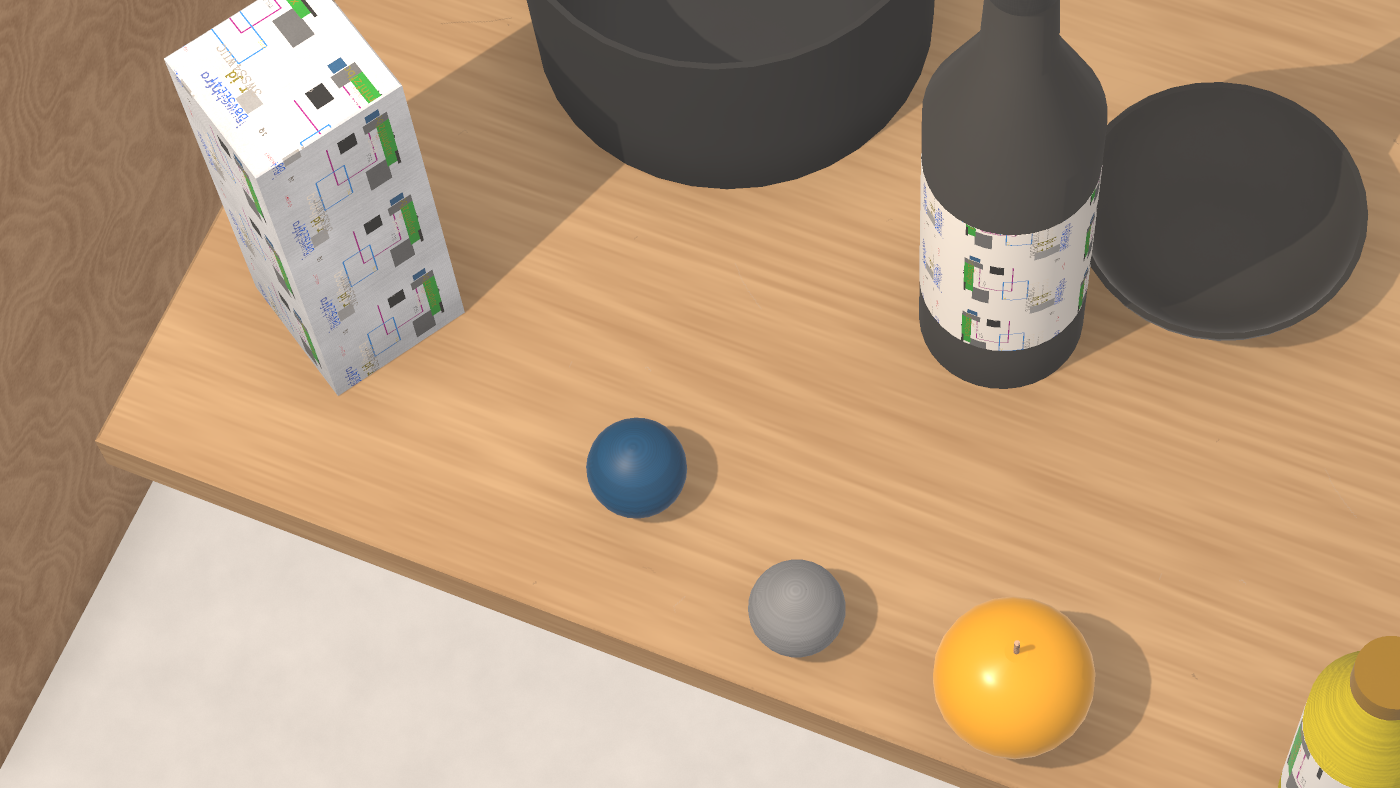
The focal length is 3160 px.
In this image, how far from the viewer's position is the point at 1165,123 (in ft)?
4.850

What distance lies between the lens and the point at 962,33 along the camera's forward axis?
1.528 meters

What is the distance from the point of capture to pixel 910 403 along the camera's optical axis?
4.746 ft

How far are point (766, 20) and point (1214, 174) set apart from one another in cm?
22.9

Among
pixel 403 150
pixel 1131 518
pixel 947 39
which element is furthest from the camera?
pixel 947 39

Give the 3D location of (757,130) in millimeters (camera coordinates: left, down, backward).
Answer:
(-26, -121, -1447)

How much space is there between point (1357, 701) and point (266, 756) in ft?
3.680

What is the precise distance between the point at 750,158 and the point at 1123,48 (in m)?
0.195

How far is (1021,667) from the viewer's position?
132.2 cm

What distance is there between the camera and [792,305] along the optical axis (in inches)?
57.92

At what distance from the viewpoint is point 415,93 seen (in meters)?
1.531

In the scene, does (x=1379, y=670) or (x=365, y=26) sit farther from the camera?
(x=365, y=26)

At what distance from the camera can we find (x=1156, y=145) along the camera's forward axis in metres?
1.481

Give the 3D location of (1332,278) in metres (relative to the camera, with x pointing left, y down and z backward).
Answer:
(-0.288, -0.053, -1.435)

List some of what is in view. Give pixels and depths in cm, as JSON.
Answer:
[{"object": "bowl", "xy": [1226, 211], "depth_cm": 147.5}]

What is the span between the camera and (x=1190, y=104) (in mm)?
1476

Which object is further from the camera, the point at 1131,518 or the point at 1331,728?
the point at 1131,518

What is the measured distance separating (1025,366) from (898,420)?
63 mm
